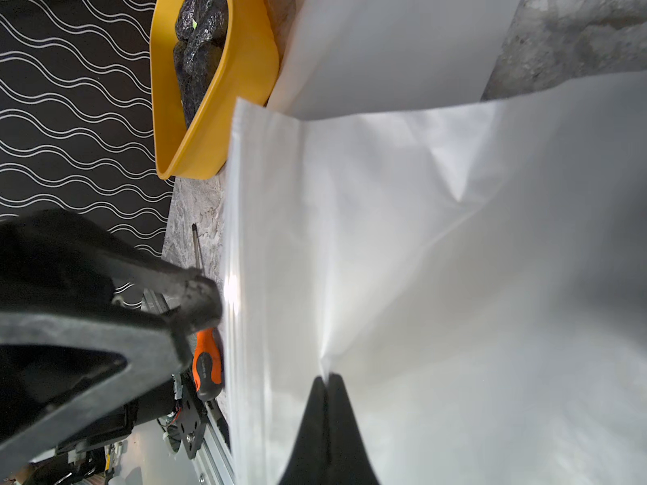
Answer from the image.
Distance from camera: which is greater, pixel (x=218, y=57) or pixel (x=96, y=413)?
pixel (x=218, y=57)
Could you check if pixel (x=326, y=418) is closer to the camera than 3 cm? (yes/no)
no
Say which is nearer to the lens: pixel (x=89, y=182) or pixel (x=518, y=96).
pixel (x=518, y=96)
Report the point-to-point distance between pixel (x=616, y=357) and pixel (x=96, y=413). Use centimetres.
20.7
